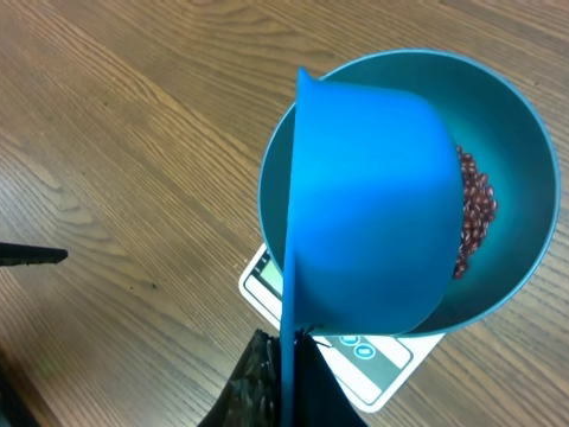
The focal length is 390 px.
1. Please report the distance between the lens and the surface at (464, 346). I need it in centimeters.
28
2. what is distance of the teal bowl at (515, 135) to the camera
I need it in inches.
9
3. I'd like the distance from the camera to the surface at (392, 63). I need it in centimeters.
24
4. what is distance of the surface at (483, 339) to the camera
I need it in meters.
0.28
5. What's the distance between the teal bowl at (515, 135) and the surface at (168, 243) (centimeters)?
31
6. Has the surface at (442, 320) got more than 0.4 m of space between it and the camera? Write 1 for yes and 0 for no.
0
